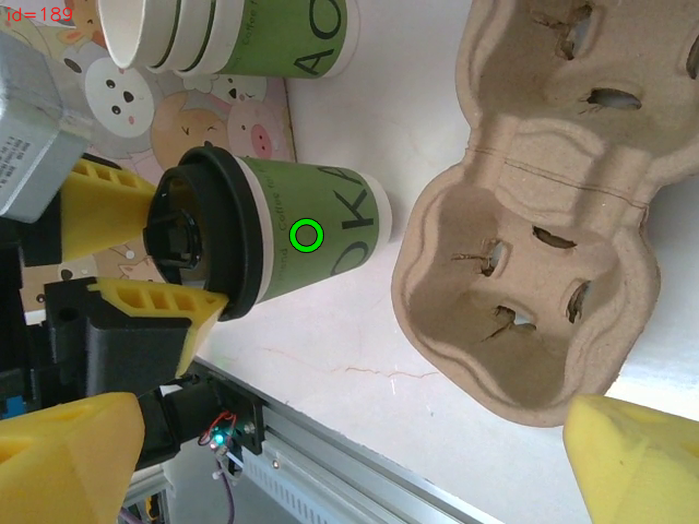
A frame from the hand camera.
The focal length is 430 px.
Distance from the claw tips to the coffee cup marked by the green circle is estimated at 13.4 centimetres.
